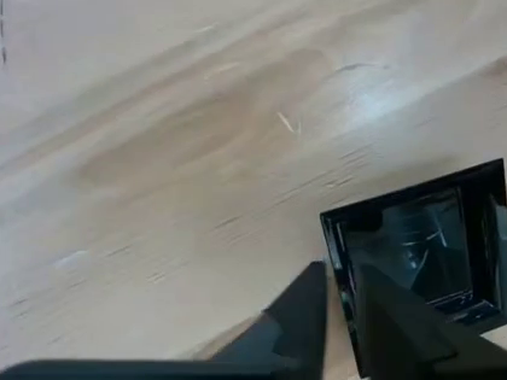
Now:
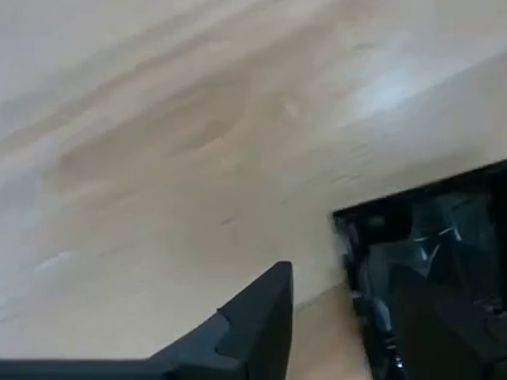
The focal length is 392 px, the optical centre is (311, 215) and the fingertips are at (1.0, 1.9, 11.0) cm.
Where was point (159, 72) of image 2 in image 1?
[169, 91]
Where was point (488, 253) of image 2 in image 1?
[461, 251]
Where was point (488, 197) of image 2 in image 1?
[460, 200]
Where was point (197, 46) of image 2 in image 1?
[203, 68]
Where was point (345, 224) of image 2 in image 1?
[332, 224]
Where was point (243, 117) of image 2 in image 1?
[242, 130]
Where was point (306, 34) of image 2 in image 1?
[301, 57]
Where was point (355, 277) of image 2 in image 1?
[343, 271]
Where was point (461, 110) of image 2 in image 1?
[437, 123]
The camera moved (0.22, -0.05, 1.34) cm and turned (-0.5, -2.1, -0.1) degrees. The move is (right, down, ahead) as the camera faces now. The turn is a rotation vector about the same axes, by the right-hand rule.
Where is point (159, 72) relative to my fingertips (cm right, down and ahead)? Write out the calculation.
Same point in image 1: (169, 91)
Lens distortion: small
With the camera's turn undone = (169, 91) rotated by (0.5, 2.1, 0.1) degrees = (185, 89)
Shift in x = 185 − 159 = 26 px
Pixels from centre = 185 − 311 = -126 px
Depth = (focal length × move right − pixels from centre × move ahead) / shift = (392 × 0.22 − (-126) × 1.34) / 26 = (86.24 − (-168.84)) / 26 = 255.08 / 26 = 9.8 cm
Right of the camera = (x − centre x) × depth / focal length = (159 − 311) × 9.8 / 392 = -3.8 cm
Down from the camera = (y − centre y) × depth / focal length = (72 − 215) × 9.8 / 392 = -3.6 cm
From the fingertips = (right, down, depth) − fingertips = (-3.8, -3.6, 9.8) − (1.0, 1.9, 11.0) = (-4.8, -5.5, -1.2) cm
Between the fingers? no
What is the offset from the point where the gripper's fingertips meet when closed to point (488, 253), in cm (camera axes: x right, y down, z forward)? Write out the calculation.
Same point in image 1: (461, 251)
Lens distortion: small, but the point shifts too little to triangulate reliably
Depth by eye ≈ 12.1 cm
Right of the camera = (x − centre x) × depth / focal length = (488 − 311) × 12.1 / 392 = 5.5 cm
Down from the camera = (y − centre y) × depth / focal length = (253 − 215) × 12.1 / 392 = 1.2 cm
From the fingertips = (right, down, depth) − fingertips = (5.5, 1.2, 12.1) − (1.0, 1.9, 11.0) = (4.5, -0.7, 1.1) cm
Between the fingers? maybe
